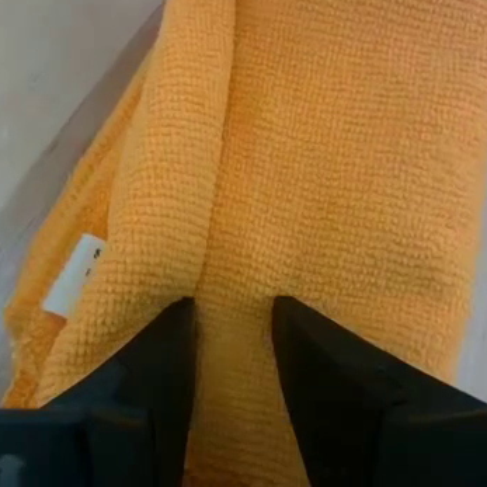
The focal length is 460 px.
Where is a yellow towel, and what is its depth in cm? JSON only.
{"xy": [278, 177], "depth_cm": 10.8}
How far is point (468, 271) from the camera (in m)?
0.105
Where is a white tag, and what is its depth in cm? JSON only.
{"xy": [63, 295], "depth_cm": 9.8}
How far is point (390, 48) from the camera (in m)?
0.116
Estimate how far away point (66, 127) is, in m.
0.122
